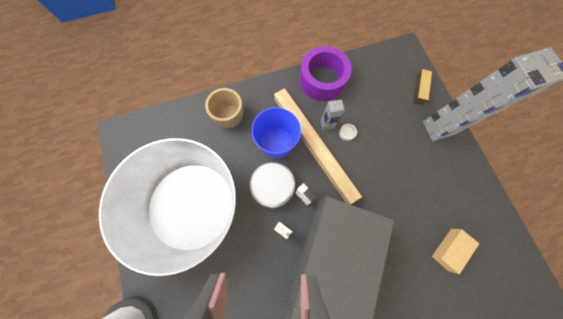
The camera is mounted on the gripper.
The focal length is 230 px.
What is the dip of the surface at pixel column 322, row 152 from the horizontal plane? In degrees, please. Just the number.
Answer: 0
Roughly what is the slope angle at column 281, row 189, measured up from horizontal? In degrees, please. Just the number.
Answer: 0
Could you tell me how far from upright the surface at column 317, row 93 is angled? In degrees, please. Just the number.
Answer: 0
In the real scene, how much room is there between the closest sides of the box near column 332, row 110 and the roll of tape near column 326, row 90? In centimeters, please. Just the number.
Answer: 4.5
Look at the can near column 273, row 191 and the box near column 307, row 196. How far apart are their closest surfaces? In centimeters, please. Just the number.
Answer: 0.5
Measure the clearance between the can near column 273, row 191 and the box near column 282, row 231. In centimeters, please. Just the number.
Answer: 2.8
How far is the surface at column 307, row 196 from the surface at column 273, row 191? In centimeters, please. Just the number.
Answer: 6.6
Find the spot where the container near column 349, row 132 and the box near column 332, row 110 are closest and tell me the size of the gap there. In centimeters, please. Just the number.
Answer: 1.3
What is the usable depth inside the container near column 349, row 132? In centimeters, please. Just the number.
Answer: 1.2
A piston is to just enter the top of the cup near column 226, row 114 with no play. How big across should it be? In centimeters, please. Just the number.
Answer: 6.1
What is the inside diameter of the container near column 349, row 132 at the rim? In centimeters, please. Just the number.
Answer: 3.1
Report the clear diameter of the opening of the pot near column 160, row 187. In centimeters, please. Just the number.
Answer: 20.5
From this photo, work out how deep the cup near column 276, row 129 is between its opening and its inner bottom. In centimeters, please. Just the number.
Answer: 6.9
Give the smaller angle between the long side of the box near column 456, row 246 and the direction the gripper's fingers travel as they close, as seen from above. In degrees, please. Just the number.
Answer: 48
